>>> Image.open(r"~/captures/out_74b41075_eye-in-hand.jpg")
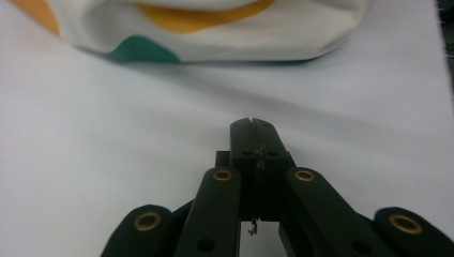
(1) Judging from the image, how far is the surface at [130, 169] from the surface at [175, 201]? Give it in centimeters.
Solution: 3.2
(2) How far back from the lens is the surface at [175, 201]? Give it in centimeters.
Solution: 12.4
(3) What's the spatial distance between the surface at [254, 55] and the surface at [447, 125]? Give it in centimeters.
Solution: 13.2
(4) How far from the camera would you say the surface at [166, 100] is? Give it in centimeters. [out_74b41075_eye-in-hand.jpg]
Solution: 15.7
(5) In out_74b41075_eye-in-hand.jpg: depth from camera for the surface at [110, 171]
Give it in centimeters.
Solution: 13.2
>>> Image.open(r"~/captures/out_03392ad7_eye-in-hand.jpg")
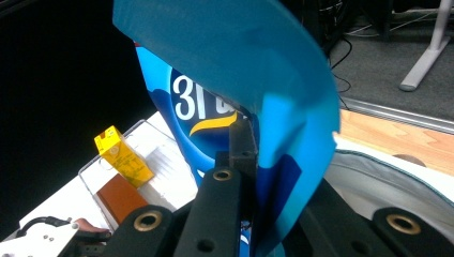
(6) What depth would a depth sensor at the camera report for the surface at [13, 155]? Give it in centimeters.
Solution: 105.3
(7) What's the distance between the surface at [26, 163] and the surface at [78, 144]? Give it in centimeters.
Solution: 22.8
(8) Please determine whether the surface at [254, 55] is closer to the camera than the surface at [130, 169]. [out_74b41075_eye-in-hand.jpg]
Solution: no
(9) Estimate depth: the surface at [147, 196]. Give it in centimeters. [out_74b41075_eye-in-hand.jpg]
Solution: 12.5
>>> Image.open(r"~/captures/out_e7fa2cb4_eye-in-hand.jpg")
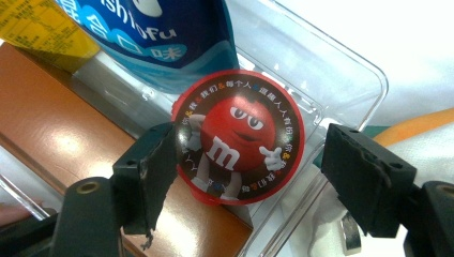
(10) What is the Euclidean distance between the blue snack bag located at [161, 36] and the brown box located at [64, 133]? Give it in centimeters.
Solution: 9.3
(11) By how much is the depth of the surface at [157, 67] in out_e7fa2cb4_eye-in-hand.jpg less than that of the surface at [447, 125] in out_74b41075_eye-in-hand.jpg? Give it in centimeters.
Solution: 4.0
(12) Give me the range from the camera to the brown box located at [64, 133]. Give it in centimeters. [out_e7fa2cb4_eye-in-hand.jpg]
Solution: 13.0
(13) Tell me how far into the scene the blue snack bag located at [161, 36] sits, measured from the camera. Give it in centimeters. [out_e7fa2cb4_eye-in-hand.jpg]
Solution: 7.7
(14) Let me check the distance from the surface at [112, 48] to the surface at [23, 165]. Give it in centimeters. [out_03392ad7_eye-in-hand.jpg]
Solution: 69.7
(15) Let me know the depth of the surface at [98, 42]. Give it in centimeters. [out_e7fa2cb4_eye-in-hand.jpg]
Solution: 11.0
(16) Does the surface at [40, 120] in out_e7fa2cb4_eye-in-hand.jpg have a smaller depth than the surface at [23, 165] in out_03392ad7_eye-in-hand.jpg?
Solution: yes
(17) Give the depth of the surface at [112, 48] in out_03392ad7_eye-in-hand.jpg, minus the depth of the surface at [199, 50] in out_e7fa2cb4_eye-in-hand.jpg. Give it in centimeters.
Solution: 104.4
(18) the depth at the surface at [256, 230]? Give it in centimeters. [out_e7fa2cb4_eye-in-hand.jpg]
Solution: 17.9
